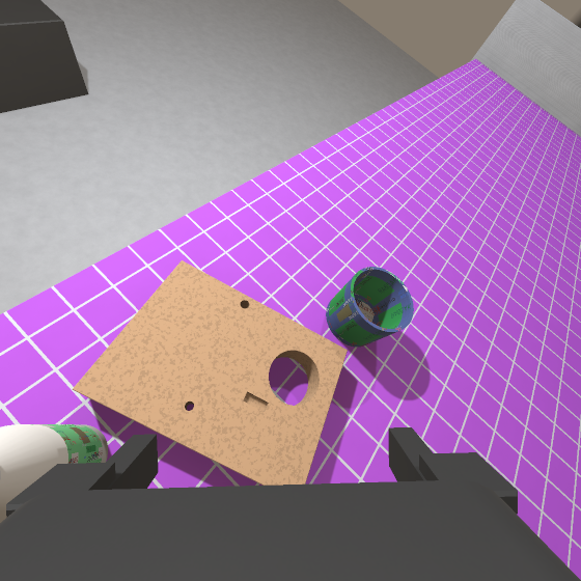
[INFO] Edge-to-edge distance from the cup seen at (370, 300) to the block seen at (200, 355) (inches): 0.8 inches
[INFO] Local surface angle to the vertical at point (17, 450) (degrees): 26°
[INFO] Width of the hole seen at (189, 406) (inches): 0.3 inches
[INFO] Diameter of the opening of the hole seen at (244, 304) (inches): 0.4 inches
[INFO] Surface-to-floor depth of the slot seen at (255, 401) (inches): 0.2 inches
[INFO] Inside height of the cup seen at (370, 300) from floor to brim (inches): 2.6 inches
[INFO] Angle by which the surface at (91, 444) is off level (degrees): 90°
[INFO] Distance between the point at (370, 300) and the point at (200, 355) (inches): 9.0 inches
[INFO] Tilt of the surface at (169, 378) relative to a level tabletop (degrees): 0°
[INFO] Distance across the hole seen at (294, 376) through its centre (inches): 2.1 inches
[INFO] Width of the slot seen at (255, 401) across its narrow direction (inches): 0.3 inches
